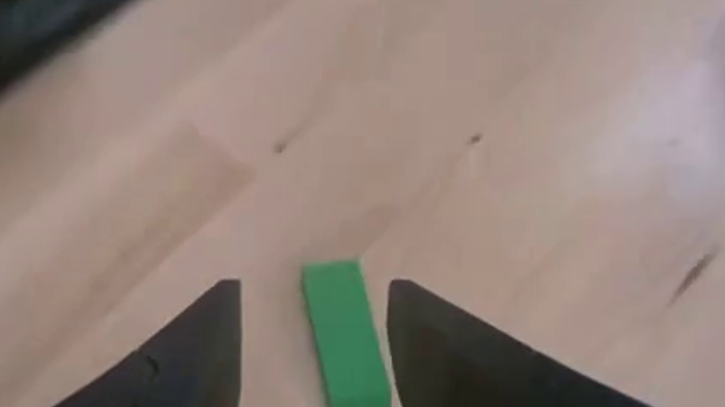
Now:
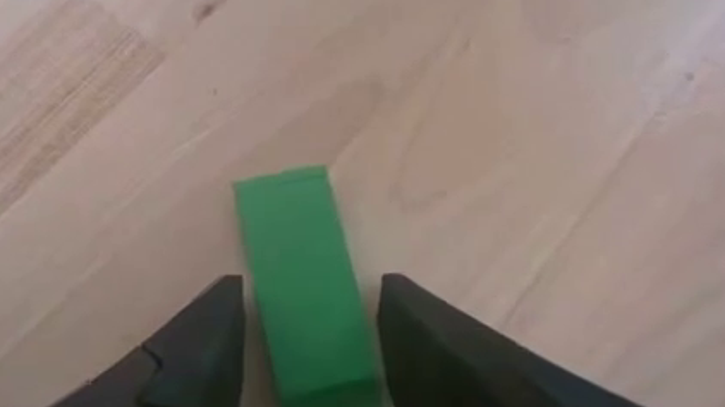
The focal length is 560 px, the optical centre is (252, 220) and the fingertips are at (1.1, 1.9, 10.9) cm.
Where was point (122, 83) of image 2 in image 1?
[219, 198]
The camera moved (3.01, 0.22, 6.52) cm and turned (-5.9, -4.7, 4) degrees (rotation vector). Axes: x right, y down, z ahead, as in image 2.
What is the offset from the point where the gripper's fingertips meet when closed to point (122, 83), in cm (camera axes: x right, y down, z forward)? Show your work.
Match in image 1: (219, 198)
Lens distortion: small
Corrected for the turn = (219, 198) rotated by (5.9, 4.7, -4) degrees = (261, 141)
Shift in x = 261 − 122 = 139 px
Pixels from centre = 261 − 252 = 9 px
Depth = (focal length × move right − pixels from centre × move ahead) / shift = (560 × 3.01 − 9 × 6.52) / 139 = (1685.6 − 58.68) / 139 = 1626.92 / 139 = 11.7 cm
Right of the camera = (x − centre x) × depth / focal length = (122 − 252) × 11.7 / 560 = -2.7 cm
Down from the camera = (y − centre y) × depth / focal length = (83 − 220) × 11.7 / 560 = -2.9 cm
Offset = (right, down, depth) − fingertips = (-2.7, -2.9, 11.7) − (1.1, 1.9, 10.9) = (-3.8, -4.8, 0.8) cm
Between the fingers? no
